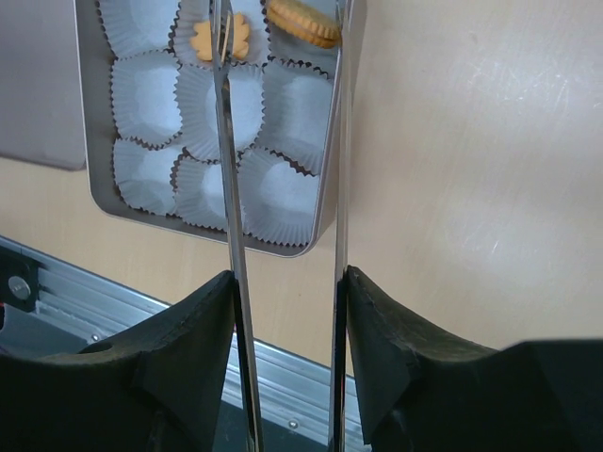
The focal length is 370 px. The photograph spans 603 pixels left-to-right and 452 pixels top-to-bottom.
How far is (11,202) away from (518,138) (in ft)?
1.57

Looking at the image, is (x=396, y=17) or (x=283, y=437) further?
(x=283, y=437)

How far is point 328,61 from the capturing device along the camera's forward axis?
0.837ft

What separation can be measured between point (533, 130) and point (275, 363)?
291mm

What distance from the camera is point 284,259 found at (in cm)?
32.5

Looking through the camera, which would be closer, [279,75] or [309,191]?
[279,75]

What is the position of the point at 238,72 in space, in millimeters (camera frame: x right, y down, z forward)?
(-47, -114, 270)

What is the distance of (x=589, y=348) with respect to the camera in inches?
1.31

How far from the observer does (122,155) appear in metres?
0.31

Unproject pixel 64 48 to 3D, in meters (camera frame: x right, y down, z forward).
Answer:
(-0.204, -0.155, 0.315)

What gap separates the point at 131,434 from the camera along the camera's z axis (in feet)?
0.20

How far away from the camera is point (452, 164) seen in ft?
0.87

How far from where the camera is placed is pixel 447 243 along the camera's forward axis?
28.3 cm

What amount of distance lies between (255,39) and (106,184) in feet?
0.55

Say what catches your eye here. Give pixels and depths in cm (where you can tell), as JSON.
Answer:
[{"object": "orange flower-shaped cookie", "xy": [239, 38]}, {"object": "round orange cookie", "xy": [301, 23], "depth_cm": 22.2}]

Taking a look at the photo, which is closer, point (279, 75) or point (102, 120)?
point (279, 75)

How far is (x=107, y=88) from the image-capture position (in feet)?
0.94

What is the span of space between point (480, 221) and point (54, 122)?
1.247ft
